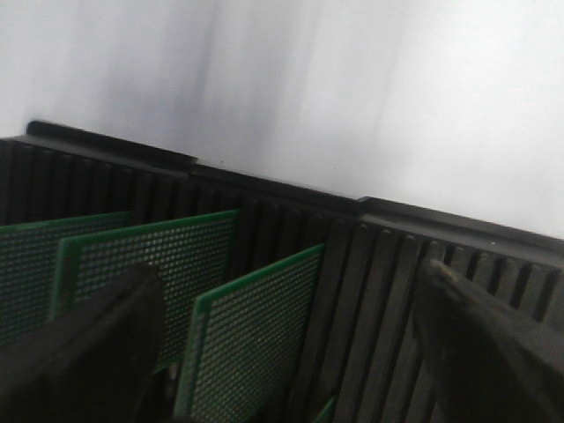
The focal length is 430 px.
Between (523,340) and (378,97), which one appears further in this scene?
(378,97)

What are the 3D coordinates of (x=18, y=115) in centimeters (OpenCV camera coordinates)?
(-13.3, -4.0, 22.0)

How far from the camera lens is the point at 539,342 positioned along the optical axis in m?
0.073

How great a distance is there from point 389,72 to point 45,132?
17.0cm

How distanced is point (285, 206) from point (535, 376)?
122 millimetres

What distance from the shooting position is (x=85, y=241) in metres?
0.122

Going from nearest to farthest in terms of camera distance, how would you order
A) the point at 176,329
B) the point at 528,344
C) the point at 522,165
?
the point at 528,344 → the point at 176,329 → the point at 522,165

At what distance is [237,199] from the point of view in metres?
0.180

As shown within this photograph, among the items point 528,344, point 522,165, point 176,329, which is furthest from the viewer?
point 522,165

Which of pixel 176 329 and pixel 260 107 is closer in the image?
pixel 176 329

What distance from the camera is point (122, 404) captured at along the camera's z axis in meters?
0.092

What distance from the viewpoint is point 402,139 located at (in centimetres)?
19.6

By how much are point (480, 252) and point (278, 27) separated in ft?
0.423

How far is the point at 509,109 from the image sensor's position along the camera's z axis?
0.189 m

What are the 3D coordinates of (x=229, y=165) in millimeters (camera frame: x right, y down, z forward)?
(-25, -14, 206)

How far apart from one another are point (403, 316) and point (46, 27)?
0.682 feet

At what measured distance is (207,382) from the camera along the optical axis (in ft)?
0.411

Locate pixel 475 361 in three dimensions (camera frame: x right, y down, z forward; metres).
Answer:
(0.036, 0.032, 0.083)

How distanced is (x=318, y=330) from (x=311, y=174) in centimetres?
6.9

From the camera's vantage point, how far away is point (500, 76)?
189 mm

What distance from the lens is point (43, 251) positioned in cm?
16.0

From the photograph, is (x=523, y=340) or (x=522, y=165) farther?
(x=522, y=165)
